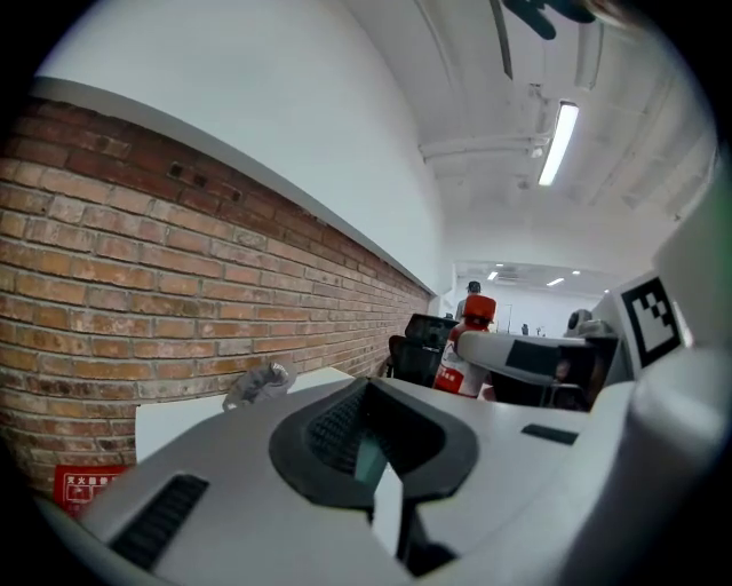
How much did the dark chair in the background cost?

I can't tell its price from the photo.

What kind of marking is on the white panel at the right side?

It has a black-and-white square marker with a blocky pattern.

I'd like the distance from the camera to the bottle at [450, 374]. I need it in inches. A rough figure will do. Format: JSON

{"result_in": 5}

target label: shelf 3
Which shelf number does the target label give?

Shelf 3

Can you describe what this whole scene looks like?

A fisheye view shows an indoor room with a brick wall on the left, white wall above it and a white ceiling with a bright light. Dark gripper jaws are in the foreground, with a red-capped bottle and a robotic-looking arm beyond them. A dark chair and a person can be seen further back.

